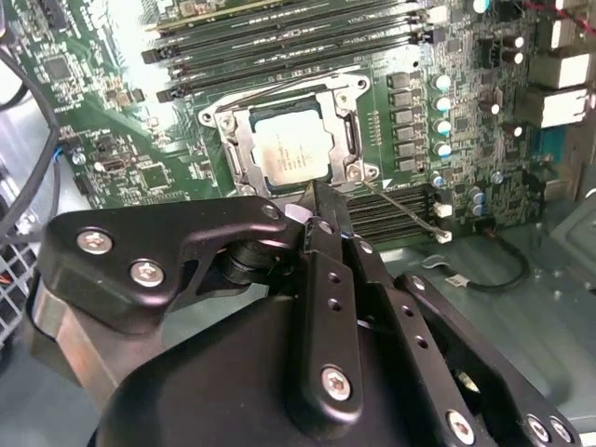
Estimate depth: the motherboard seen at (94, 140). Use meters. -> 0.231 m from the camera.
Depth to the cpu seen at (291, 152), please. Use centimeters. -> Depth: 22.9 cm.
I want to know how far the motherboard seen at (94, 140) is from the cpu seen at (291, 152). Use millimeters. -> 125 mm or so.
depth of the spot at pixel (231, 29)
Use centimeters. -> The depth is 20.0 cm.
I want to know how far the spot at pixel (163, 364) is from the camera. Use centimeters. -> The spot at pixel (163, 364) sits about 5.9 cm away.
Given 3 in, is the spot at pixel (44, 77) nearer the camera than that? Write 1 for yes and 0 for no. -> 0
